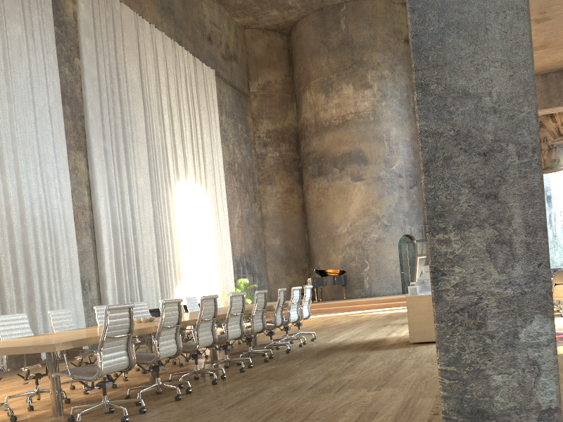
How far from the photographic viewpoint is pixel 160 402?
5.96 m

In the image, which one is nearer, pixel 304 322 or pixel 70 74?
pixel 70 74

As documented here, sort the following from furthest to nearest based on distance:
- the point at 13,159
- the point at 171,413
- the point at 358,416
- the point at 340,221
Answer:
the point at 340,221, the point at 13,159, the point at 171,413, the point at 358,416

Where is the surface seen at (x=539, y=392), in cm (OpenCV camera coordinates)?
(99, 69, 231)

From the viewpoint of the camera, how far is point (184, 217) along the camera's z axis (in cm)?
1823

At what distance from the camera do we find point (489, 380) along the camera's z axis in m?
2.37

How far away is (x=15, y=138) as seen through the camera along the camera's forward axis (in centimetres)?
1200

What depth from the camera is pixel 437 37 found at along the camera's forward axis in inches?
101

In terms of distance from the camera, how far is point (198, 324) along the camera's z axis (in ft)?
22.6

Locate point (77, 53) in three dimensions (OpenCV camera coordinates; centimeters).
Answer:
(-466, -354, 1481)

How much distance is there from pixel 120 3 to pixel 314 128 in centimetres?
1031

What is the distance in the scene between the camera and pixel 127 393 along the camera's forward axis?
6.24 metres

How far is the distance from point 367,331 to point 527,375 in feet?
32.6

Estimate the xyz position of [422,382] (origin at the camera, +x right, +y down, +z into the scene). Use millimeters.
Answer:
(1354, 1629, 5756)

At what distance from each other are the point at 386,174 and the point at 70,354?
18.3 meters

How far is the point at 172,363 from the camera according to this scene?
9335 mm

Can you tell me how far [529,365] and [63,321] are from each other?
6.37 metres

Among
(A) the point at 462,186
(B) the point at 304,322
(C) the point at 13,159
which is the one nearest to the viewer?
(A) the point at 462,186

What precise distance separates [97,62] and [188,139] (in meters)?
4.62

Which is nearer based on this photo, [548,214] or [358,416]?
[358,416]

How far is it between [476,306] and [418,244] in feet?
148

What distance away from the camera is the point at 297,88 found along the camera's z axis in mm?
26502

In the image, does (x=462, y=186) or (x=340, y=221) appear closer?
(x=462, y=186)
